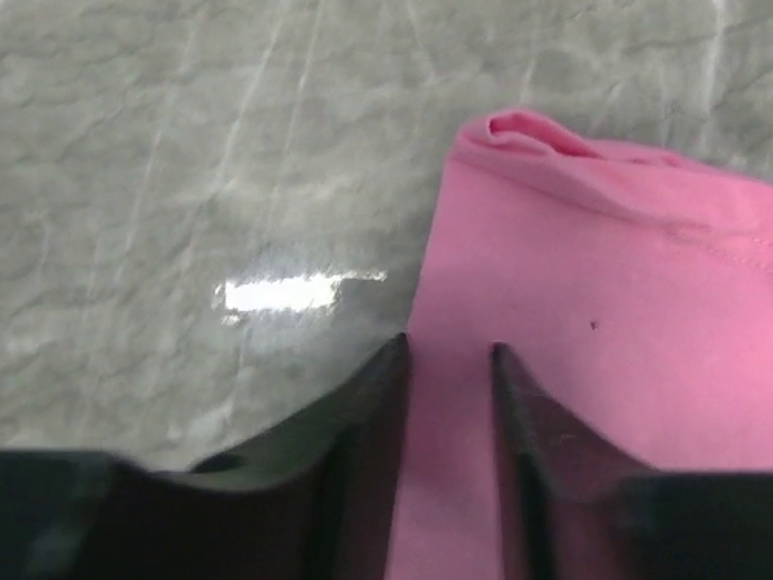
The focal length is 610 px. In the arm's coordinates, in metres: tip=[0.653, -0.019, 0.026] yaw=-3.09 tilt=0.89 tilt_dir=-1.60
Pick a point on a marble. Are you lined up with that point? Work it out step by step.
Marble: at (221, 115)
Going straight down, the gripper lands at: (447, 351)
Gap right in the picture ≈ -0.056 m
Gap up in the picture ≈ 0.058 m
Picture right, in the arm's axes = (cos(yaw), sin(yaw)) = (cos(-3.09), sin(-3.09)) = (-0.999, -0.052)
Picture up, in the arm's axes = (-sin(yaw), cos(yaw)) = (0.052, -0.999)
Move = gap right · picture right + gap up · picture up = -0.056 · (-0.999, -0.052) + 0.058 · (0.052, -0.999) = (0.059, -0.055) m
Goal = tip + move = (0.653, -0.019) + (0.059, -0.055) = (0.712, -0.074) m
Distance to move = √(0.059² + (-0.055)²) = 0.081 m
Lined up (within 0.02 m)? 0.081 ≥ 0.02, so no
